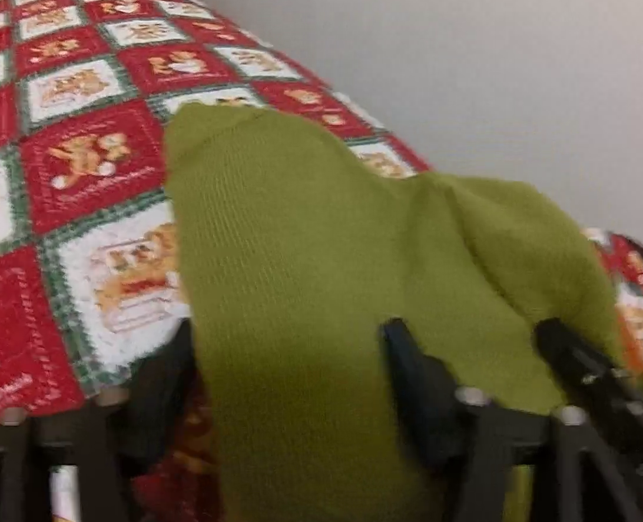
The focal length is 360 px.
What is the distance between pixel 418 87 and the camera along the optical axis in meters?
1.083

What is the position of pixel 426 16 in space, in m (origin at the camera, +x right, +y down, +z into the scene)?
(0.352, -0.750, 0.905)

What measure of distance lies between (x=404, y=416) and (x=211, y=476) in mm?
68

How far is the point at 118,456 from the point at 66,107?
0.248 metres

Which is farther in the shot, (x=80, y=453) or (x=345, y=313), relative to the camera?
(x=345, y=313)

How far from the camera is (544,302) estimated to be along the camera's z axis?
0.475 ft

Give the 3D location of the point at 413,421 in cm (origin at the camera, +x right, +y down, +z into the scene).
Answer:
(2.4, 4.1, 8.3)

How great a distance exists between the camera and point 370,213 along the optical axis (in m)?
0.147

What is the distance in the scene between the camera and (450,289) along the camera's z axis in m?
0.146

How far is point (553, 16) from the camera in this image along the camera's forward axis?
0.645 meters

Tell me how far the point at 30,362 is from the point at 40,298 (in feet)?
0.099

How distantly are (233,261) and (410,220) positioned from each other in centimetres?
9.4

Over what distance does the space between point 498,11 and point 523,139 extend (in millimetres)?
388

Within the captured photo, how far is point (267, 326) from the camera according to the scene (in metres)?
0.091

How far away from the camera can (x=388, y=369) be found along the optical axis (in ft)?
0.325

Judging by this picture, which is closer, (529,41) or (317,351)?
(317,351)

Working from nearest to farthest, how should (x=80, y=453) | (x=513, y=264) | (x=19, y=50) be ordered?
(x=80, y=453)
(x=513, y=264)
(x=19, y=50)

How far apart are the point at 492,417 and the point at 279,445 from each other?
0.051 meters

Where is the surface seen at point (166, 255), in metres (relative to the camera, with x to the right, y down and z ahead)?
(-0.072, -0.002, 0.157)

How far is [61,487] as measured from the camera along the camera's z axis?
0.081 m

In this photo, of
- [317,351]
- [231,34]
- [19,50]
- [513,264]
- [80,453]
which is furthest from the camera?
[231,34]

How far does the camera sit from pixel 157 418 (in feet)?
0.232

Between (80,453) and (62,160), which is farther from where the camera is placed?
(62,160)
